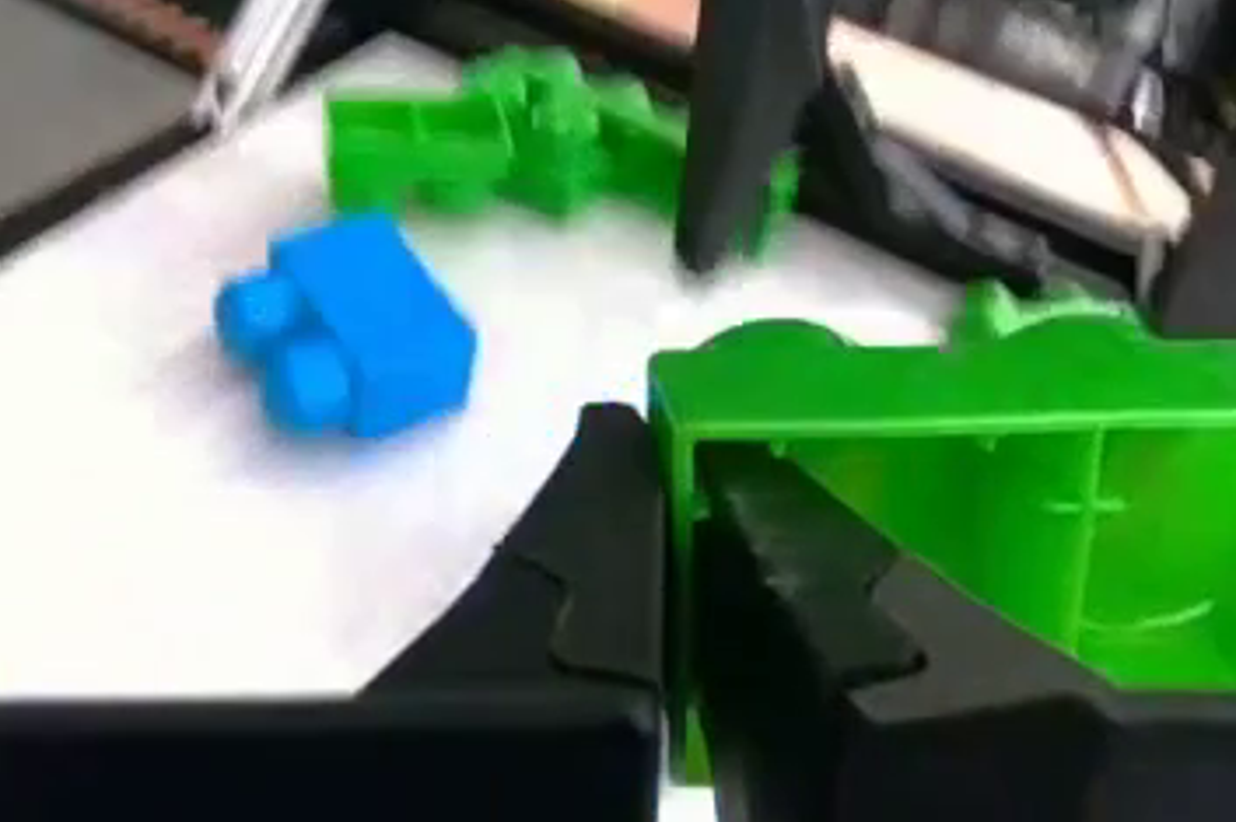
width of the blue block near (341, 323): 6.1 cm.
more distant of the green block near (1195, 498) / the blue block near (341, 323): The blue block.
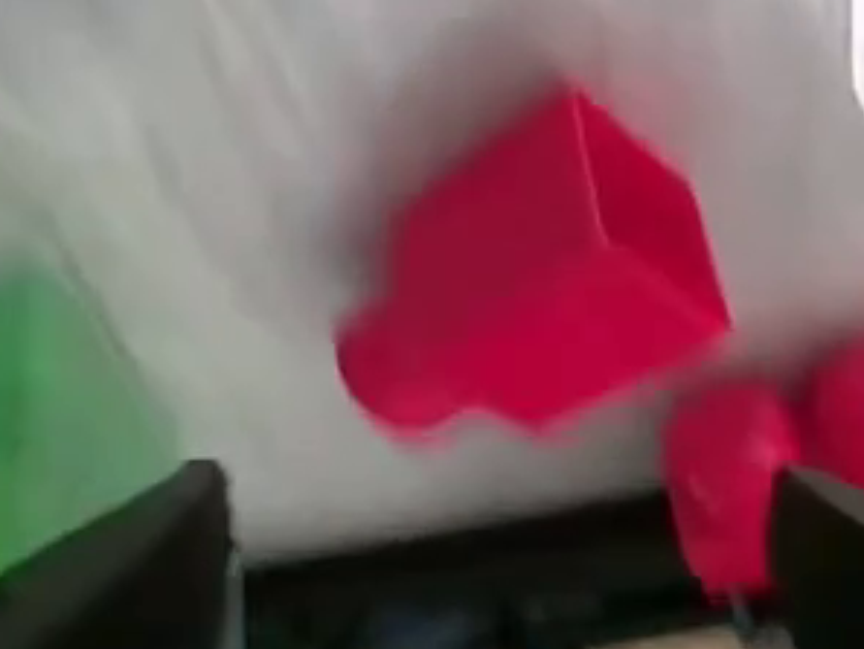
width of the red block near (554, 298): 4.6 cm.
